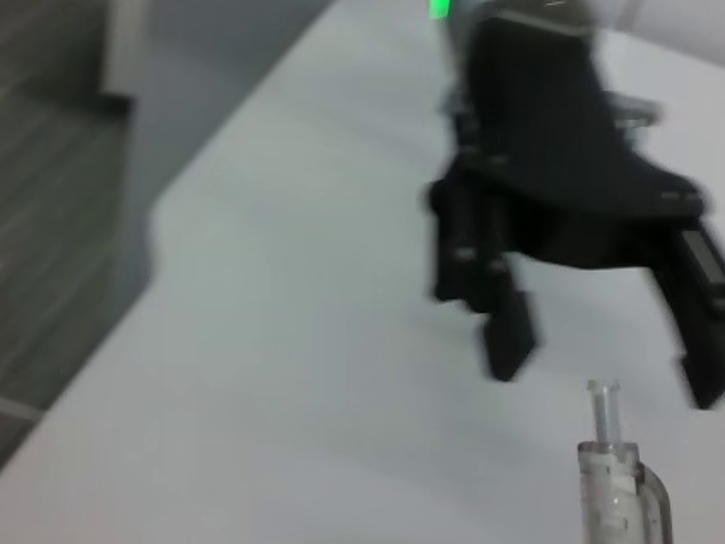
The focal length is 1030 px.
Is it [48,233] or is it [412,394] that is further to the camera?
[48,233]

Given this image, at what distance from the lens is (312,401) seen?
422 millimetres

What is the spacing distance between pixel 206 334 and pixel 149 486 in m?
0.082

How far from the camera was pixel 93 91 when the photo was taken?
76.54 inches

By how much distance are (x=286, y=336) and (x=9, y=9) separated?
1865 millimetres

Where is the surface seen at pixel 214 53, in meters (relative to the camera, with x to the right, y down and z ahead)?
(-0.132, -0.195, 0.923)

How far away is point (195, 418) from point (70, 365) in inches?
42.15

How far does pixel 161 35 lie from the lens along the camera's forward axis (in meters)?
0.931

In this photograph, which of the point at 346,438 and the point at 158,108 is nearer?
the point at 346,438

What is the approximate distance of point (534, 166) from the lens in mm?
352

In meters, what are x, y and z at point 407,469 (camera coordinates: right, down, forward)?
(0.018, 0.077, 0.406)

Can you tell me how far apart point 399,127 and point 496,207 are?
263 mm

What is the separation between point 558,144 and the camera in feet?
1.184

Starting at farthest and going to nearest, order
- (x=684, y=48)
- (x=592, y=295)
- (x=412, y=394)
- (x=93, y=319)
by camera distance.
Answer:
(x=93, y=319)
(x=684, y=48)
(x=592, y=295)
(x=412, y=394)

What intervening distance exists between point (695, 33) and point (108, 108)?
134.2cm

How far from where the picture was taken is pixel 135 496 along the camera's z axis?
36.7 centimetres

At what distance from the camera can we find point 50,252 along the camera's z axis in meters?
1.580

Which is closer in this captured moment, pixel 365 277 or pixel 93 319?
pixel 365 277

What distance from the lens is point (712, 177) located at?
0.644m

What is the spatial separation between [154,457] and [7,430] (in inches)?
39.64

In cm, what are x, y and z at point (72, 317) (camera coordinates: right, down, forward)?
(-41.2, 6.4, 148.5)

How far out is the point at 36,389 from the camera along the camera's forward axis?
1371mm

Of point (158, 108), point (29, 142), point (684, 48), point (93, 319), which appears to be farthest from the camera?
point (29, 142)
